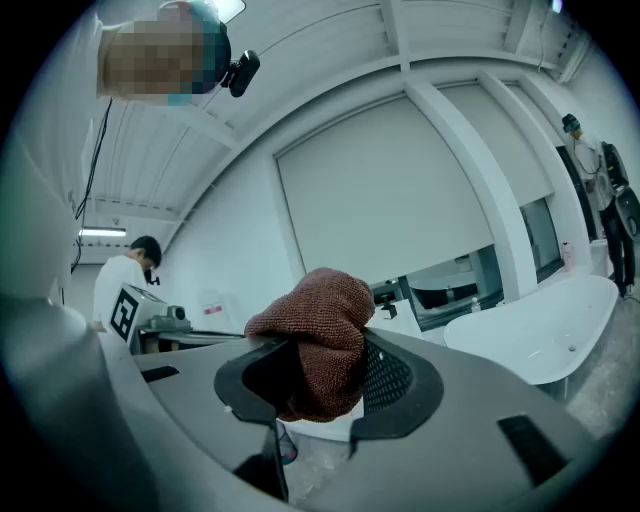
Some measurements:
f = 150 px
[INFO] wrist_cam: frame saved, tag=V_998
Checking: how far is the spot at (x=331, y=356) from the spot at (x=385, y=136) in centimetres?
Estimated: 149 centimeters.
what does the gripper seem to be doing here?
It seems to be holding a brown cloth, maybe to wipe something down.
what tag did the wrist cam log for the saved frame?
V_998
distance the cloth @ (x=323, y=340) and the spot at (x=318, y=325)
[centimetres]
It comes to 1 centimeter.
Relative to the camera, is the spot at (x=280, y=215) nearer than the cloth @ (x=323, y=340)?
No
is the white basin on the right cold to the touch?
Can't tell its temperature from a photo.
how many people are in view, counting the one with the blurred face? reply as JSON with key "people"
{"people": 3}
